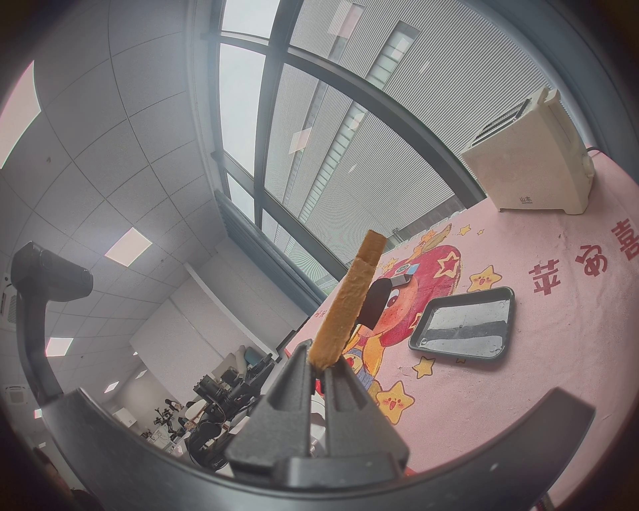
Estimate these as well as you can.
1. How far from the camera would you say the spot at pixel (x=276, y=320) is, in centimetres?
375.4 cm
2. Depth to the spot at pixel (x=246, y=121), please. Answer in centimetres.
124.1 cm
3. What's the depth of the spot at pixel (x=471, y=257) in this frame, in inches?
11.0 in
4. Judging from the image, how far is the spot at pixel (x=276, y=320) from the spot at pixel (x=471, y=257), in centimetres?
399.4 cm
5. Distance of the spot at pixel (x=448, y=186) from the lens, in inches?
25.9 in
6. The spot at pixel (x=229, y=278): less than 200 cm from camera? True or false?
false
